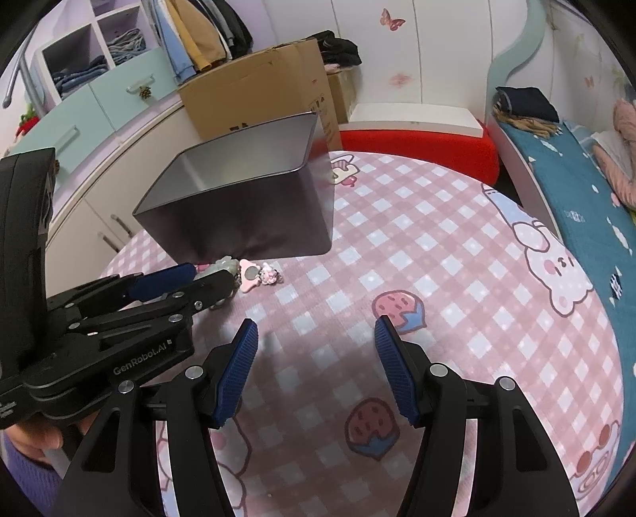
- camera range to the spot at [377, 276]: 15 centimetres
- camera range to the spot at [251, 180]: 12 centimetres
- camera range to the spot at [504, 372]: 9 centimetres
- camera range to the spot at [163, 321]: 9 centimetres
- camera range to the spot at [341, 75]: 85 centimetres
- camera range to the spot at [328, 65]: 81 centimetres
